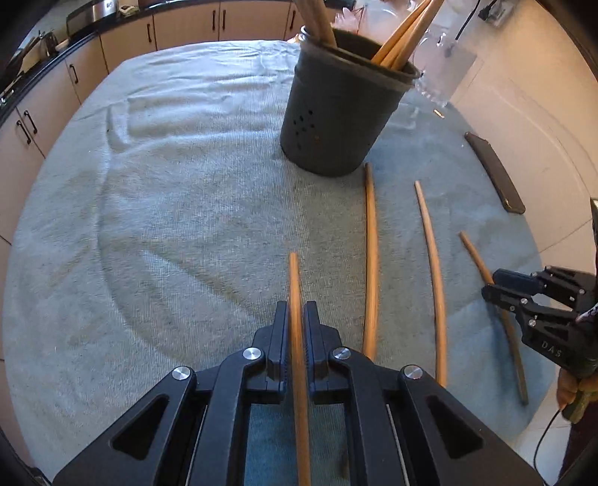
distance from camera to pixel (x=355, y=80):
0.096 metres
camera range to pixel (x=319, y=341):
0.088 metres
pixel (x=304, y=199) z-depth:
0.161 metres
nearer to lens (pixel (x=200, y=133) / pixel (x=393, y=308)):
Pixel (x=393, y=308)
nearer the camera, pixel (x=367, y=220) or pixel (x=459, y=99):
Pixel (x=367, y=220)
